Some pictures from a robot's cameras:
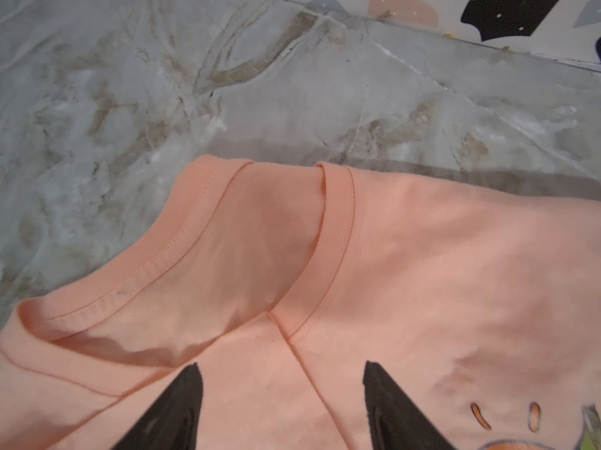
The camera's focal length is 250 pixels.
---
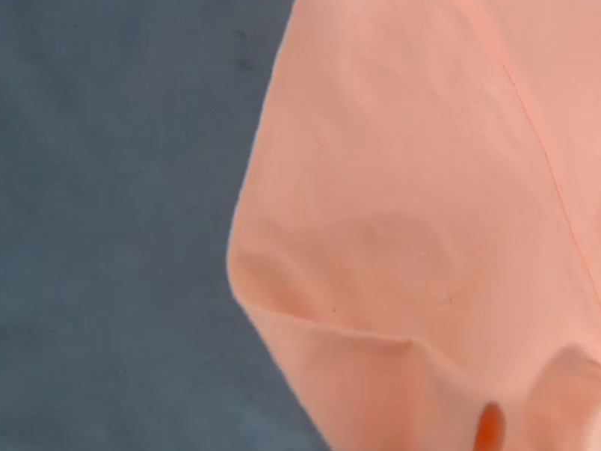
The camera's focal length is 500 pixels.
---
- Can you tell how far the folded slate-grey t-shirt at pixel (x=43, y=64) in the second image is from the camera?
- about 8.0 inches
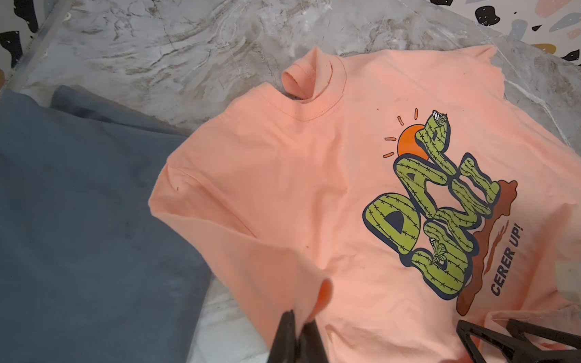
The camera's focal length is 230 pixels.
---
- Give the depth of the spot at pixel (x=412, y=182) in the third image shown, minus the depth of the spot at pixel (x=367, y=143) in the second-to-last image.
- 4.7 inches
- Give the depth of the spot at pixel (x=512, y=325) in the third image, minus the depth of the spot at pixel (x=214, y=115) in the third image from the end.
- 3.4 inches
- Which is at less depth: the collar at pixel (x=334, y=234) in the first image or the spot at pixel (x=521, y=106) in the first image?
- the collar at pixel (x=334, y=234) in the first image
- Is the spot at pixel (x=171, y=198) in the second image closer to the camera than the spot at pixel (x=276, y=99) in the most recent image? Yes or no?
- yes
